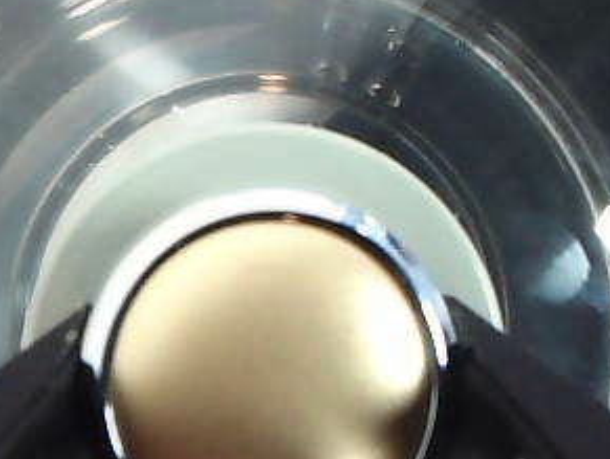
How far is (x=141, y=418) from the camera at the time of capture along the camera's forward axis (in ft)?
0.408

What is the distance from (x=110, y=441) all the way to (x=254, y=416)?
0.75 inches

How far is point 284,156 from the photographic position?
0.438 ft

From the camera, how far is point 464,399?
12.8cm

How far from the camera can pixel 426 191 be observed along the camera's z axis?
0.478 feet

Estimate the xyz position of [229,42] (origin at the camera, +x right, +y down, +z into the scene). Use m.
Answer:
(-0.014, -0.035, 0.175)

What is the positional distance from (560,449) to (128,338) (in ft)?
0.177

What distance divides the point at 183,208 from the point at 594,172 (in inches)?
3.40

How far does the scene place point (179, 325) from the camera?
12.4cm

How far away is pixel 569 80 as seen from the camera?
0.176m

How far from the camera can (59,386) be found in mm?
118

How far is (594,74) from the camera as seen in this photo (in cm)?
17.5

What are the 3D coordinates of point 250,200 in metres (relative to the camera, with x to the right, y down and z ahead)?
(-0.007, -0.004, 0.125)

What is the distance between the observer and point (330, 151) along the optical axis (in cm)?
13.6

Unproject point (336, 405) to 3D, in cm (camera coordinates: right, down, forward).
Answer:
(0.4, 2.3, 12.5)
